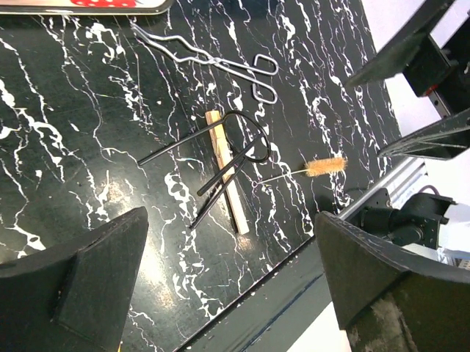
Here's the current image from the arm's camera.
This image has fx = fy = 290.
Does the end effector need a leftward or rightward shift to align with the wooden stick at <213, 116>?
left

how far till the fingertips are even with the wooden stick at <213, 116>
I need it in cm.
roughly 22.9 cm

